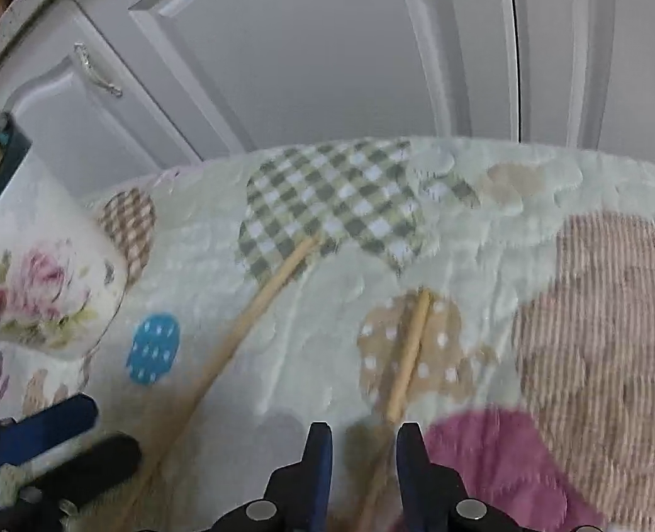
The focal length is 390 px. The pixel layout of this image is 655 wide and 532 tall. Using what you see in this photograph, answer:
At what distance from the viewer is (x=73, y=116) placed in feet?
1.585

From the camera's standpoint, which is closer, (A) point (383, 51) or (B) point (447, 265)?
(B) point (447, 265)

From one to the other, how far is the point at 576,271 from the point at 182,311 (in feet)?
0.627

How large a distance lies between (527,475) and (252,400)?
0.113 meters

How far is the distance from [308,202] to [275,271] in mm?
42

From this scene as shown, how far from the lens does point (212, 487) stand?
140 millimetres

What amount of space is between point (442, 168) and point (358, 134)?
31.9 cm

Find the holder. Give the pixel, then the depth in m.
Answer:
(33, 276), 0.167 m

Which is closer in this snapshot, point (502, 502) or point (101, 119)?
point (502, 502)

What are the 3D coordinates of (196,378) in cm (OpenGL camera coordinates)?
(-6.3, -5.1, -17.2)

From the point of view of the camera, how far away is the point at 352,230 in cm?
18.3

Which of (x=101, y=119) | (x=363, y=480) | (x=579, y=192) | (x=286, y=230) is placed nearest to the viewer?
(x=363, y=480)

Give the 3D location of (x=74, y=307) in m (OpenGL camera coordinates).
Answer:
(-0.152, -0.017, -0.197)

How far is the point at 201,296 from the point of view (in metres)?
0.199

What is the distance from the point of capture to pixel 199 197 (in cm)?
24.7

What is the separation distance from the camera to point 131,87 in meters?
0.438

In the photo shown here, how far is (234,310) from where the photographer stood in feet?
0.608

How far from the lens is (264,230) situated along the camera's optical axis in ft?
0.673
